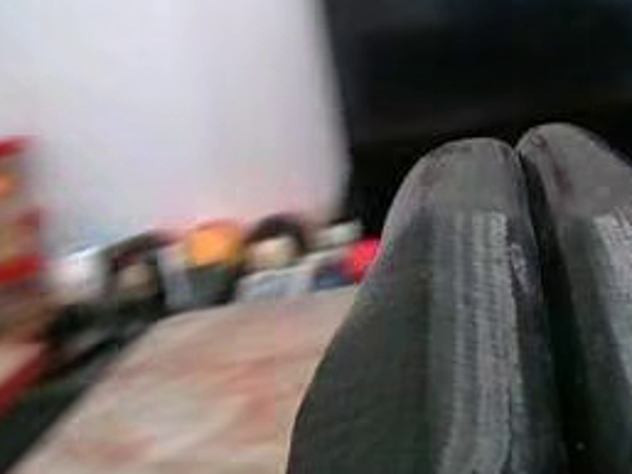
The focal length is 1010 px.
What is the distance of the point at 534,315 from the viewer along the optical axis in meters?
0.068

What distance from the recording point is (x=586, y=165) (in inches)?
3.36

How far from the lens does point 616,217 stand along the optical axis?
0.244 ft

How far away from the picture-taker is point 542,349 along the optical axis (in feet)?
0.216

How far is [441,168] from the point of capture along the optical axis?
0.282 feet

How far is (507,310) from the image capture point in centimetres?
6.7

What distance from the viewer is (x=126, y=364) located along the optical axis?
0.888 metres

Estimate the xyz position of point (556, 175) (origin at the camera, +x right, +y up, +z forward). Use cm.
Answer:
(2.1, 0.5, 8.5)

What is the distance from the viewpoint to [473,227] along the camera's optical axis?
0.073 m

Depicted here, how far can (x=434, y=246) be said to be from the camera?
72mm
